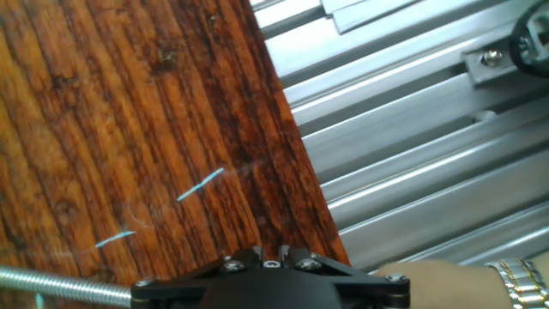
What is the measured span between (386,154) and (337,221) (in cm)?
6.4

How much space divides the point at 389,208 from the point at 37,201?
26.6 centimetres

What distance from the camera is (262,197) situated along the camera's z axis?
0.29 metres

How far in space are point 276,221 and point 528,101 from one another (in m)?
0.21

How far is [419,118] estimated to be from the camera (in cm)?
29.7

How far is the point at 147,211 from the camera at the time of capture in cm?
29.4

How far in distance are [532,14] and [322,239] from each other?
214mm

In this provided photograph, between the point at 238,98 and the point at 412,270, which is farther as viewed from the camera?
the point at 238,98

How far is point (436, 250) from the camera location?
29.9 cm

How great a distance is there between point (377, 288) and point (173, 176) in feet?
0.68

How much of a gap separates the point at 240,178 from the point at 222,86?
0.07m

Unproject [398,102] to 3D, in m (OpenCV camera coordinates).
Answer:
(0.093, -0.037, 0.297)

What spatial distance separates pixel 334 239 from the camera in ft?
0.97

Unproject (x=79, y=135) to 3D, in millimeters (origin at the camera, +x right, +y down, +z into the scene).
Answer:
(-149, -12, 293)

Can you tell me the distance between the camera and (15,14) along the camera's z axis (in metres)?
0.29

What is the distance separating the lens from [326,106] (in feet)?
0.97

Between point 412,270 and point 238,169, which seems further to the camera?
point 238,169

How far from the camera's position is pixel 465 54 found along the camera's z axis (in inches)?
11.64

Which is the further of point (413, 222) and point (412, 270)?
point (413, 222)

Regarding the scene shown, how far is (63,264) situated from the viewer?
0.29m

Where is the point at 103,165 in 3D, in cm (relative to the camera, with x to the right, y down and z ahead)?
(-13.1, 1.1, 29.3)
